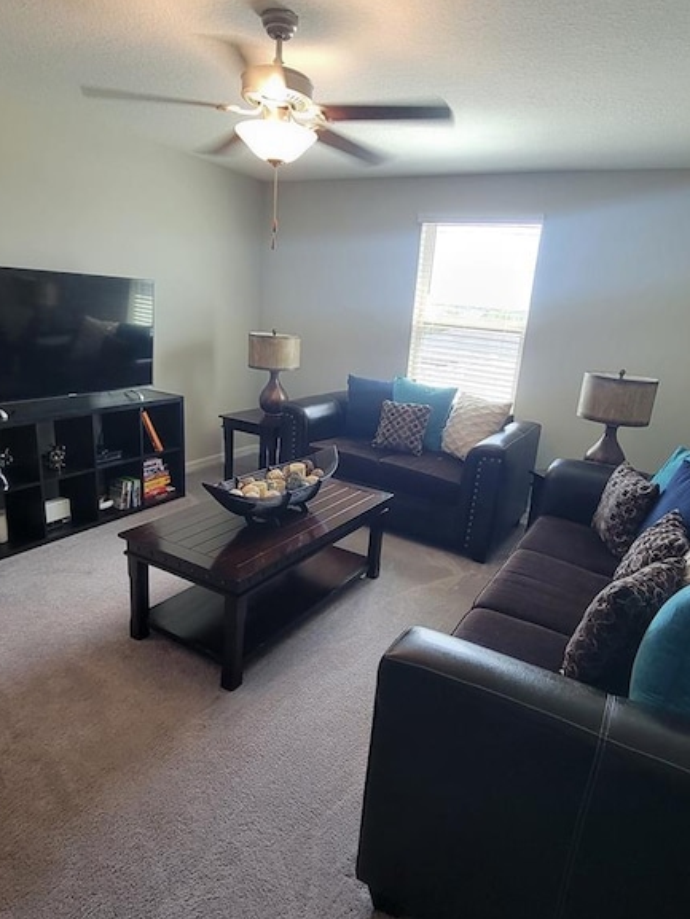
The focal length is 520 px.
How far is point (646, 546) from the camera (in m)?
1.72
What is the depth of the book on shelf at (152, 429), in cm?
368.8
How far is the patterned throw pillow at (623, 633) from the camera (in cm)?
125.3
